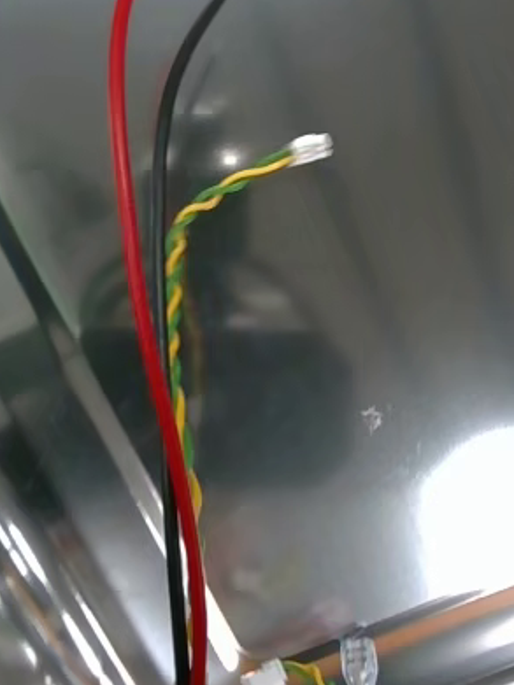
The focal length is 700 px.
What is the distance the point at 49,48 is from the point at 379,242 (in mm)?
73

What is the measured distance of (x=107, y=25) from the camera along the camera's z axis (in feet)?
0.426

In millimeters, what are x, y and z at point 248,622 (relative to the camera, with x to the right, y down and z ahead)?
(-2, 66, 158)

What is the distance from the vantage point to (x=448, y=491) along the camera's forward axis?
0.154 meters

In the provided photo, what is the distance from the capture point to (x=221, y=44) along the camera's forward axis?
13.2 centimetres

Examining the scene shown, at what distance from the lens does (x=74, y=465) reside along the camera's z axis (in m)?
0.147

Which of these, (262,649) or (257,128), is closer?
(257,128)

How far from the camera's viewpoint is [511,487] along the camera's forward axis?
15.5cm

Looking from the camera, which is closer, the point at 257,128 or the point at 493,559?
the point at 257,128

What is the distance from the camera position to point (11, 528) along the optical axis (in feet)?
0.481

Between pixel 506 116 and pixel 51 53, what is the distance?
0.284 ft

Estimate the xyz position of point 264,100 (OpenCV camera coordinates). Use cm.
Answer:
(0.1, -4.5, 13.5)

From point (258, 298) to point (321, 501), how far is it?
0.048m

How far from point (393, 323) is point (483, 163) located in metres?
0.035

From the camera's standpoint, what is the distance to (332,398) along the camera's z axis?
0.148 metres

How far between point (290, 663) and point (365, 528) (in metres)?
0.039

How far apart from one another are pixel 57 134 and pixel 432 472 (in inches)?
4.12

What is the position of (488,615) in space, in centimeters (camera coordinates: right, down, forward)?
(5.4, 6.4, 16.2)

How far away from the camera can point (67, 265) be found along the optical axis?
0.138m

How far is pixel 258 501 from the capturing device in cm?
15.2
